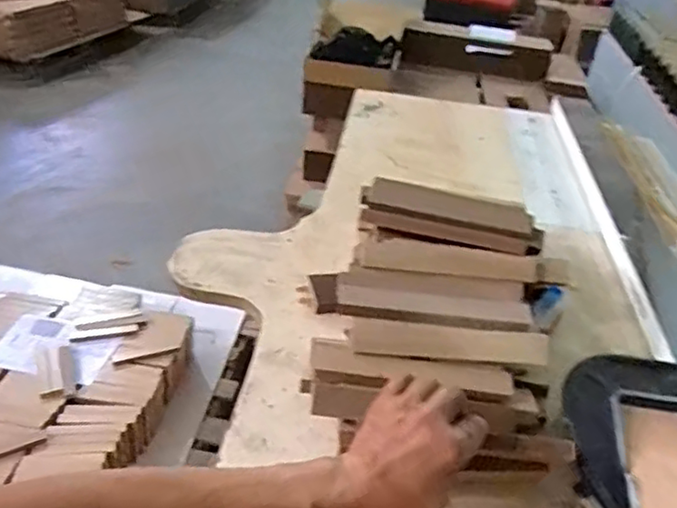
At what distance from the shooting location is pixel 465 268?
0.671 meters

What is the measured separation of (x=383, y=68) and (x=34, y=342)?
178.8 cm

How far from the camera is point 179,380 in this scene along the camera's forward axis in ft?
6.279

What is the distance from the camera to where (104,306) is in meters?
1.960

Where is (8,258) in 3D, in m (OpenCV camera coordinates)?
(-1.337, 0.020, 2.615)

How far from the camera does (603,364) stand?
2.014 feet

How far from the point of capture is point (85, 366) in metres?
1.745

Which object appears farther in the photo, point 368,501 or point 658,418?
point 658,418

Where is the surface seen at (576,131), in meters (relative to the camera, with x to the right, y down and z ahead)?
(0.444, -0.229, 1.203)

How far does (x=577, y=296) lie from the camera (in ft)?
2.622

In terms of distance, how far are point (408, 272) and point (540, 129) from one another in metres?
0.742

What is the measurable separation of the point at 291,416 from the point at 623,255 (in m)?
0.513

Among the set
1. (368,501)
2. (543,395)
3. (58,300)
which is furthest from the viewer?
(58,300)

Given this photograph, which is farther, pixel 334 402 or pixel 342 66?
pixel 342 66

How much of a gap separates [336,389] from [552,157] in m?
0.761

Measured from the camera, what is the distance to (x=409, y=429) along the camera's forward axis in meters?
0.468

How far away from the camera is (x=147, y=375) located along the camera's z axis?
1.729 meters

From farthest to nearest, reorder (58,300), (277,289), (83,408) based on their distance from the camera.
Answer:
(58,300) > (83,408) > (277,289)

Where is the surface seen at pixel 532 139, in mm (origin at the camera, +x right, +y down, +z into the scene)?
(373, -221, 1243)

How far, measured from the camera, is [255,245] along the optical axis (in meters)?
0.843

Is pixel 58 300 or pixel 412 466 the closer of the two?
pixel 412 466

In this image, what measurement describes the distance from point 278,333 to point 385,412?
0.776ft

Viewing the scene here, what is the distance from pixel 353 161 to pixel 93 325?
1.133 metres
